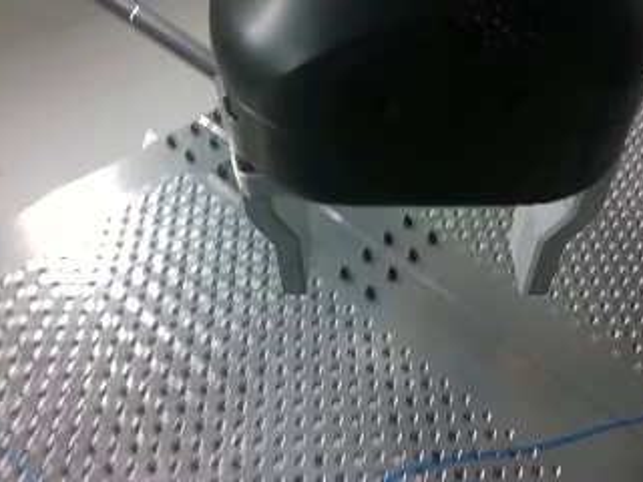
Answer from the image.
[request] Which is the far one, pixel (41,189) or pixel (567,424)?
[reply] Pixel (41,189).
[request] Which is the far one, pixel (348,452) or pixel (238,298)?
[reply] Pixel (238,298).
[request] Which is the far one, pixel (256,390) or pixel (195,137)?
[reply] Pixel (195,137).
